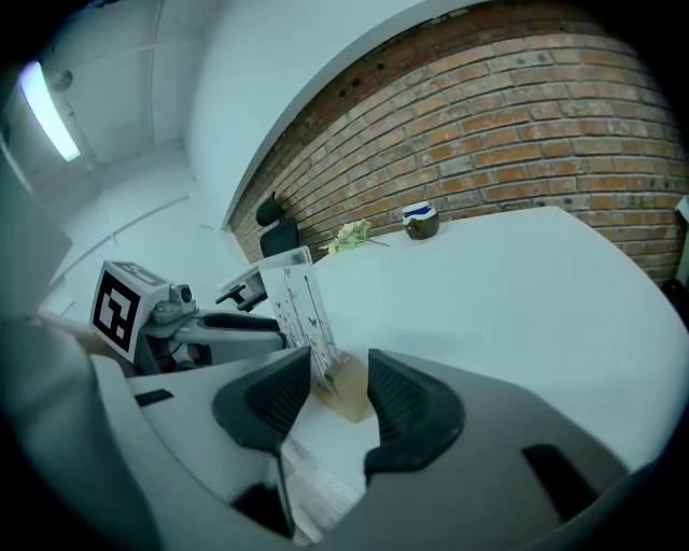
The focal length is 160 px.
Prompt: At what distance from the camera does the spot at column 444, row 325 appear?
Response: 16.3 cm

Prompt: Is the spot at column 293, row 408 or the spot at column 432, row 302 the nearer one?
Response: the spot at column 293, row 408

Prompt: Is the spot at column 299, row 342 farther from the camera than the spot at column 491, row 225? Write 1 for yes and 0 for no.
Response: 0

